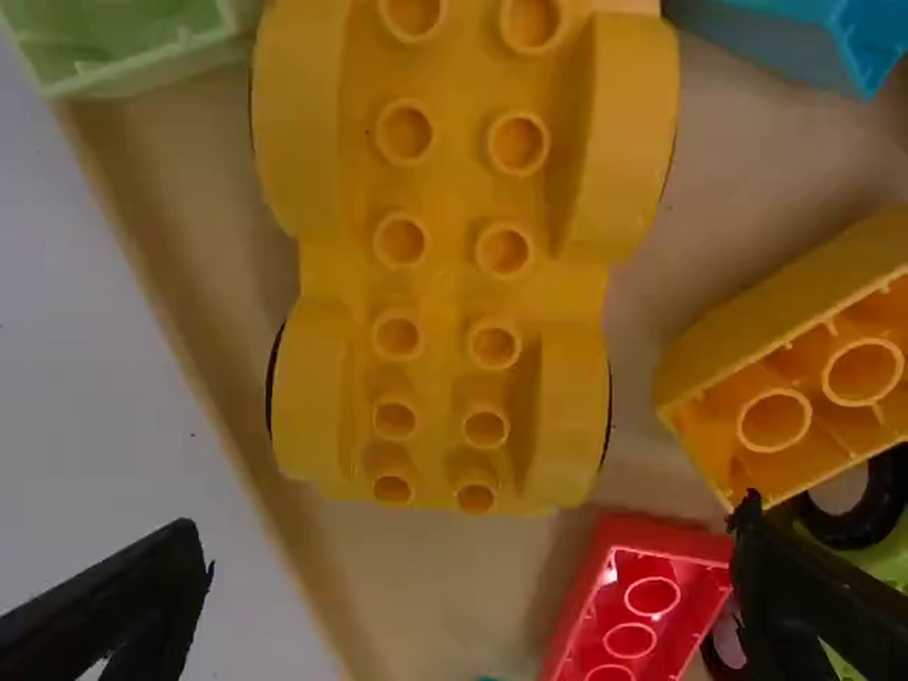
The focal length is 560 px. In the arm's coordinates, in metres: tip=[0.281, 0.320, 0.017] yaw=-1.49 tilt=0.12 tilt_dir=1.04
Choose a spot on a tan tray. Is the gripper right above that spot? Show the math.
Tan tray: at (436, 596)
Going straight down, the gripper lands at: (475, 499)
Error right in the picture ≈ -0.014 m
Error up in the picture ≈ -0.057 m
Picture right, in the arm's axes = (cos(yaw), sin(yaw)) = (cos(-1.49), sin(-1.49)) = (0.081, -0.997)
Picture up, in the arm's axes = (-sin(yaw), cos(yaw)) = (0.997, 0.081)
Move = error right × picture right + error up × picture up = -0.014 × (0.081, -0.997) + (-0.057) × (0.997, 0.081) = (-0.058, 0.009) m
Goal = tip + move = (0.281, 0.320) + (-0.058, 0.009) = (0.223, 0.329) m
Length of the move = √((-0.058)² + 0.009²) = 0.059 m
Lined up (within 0.02 m)? 0.059 ≥ 0.02, so no
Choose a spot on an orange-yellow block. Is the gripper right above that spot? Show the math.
Orange-yellow block: at (783, 389)
Going straight down, the gripper lands at: (475, 499)
Error right in the picture ≈ 0.054 m
Error up in the picture ≈ 0.024 m
Picture right, in the arm's axes = (cos(yaw), sin(yaw)) = (cos(-1.49), sin(-1.49)) = (0.081, -0.997)
Picture up, in the arm's axes = (-sin(yaw), cos(yaw)) = (0.997, 0.081)
Move = error right × picture right + error up × picture up = 0.054 × (0.081, -0.997) + 0.024 × (0.997, 0.081) = (0.028, -0.052) m
Goal = tip + move = (0.281, 0.320) + (0.028, -0.052) = (0.309, 0.268) m
Length of the move = √(0.028² + (-0.052)²) = 0.059 m
Lined up (within 0.02 m)? 0.059 ≥ 0.02, so no
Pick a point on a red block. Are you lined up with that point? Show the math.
Red block: at (650, 589)
Going straight down, the gripper lands at: (475, 499)
Error right in the picture ≈ 0.040 m
Error up in the picture ≈ -0.035 m
Picture right, in the arm's axes = (cos(yaw), sin(yaw)) = (cos(-1.49), sin(-1.49)) = (0.081, -0.997)
Picture up, in the arm's axes = (-sin(yaw), cos(yaw)) = (0.997, 0.081)
Move = error right × picture right + error up × picture up = 0.040 × (0.081, -0.997) + (-0.035) × (0.997, 0.081) = (-0.032, -0.043) m
Goal = tip + move = (0.281, 0.320) + (-0.032, -0.043) = (0.249, 0.277) m
Length of the move = √((-0.032)² + (-0.043)²) = 0.054 m
Lined up (within 0.02 m)? 0.054 ≥ 0.02, so no
